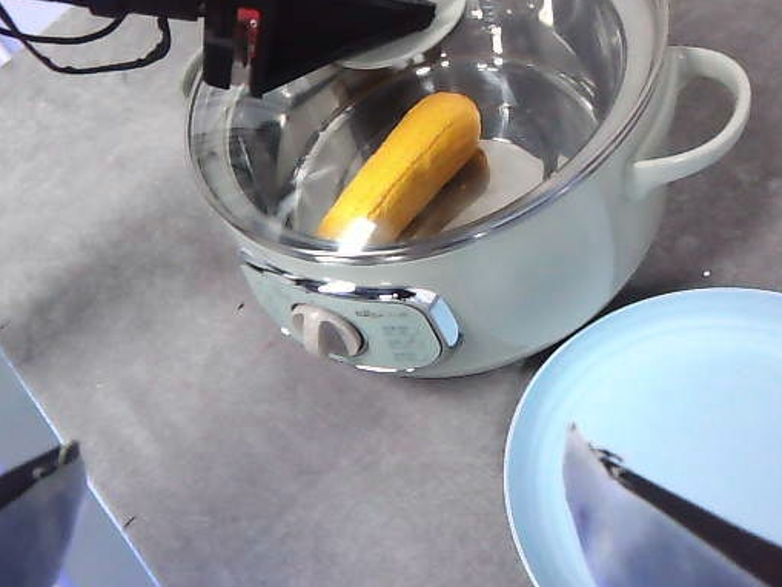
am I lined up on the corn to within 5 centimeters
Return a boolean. False
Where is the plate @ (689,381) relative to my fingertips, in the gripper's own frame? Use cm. 18 centimeters to the right / 8 centimeters down / 21 centimeters forward
